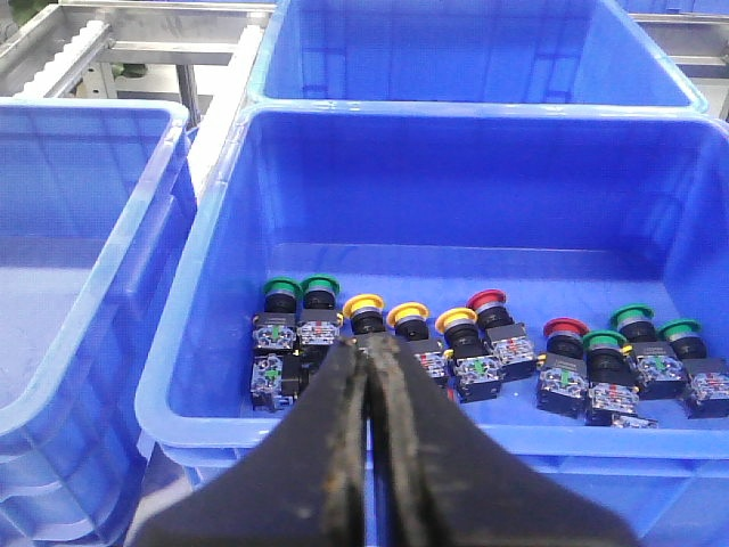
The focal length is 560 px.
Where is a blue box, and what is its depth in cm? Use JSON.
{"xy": [565, 54], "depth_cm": 78.0}
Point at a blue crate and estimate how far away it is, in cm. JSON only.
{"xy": [97, 199], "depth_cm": 55.6}
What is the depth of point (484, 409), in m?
0.458
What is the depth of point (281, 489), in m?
0.063
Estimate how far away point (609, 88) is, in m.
0.691
